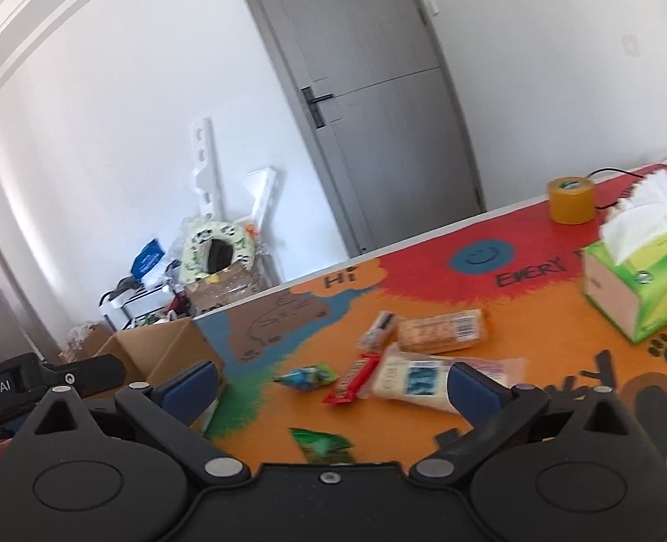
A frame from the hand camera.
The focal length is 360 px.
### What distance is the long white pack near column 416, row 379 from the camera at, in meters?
0.285 m.

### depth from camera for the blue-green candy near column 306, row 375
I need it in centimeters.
34.5 cm.

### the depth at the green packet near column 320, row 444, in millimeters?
243 mm.

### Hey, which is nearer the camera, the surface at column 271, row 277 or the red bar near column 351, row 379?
The red bar near column 351, row 379.

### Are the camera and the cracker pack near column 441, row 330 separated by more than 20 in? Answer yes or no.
No.

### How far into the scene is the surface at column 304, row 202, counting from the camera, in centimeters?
194.1 cm.

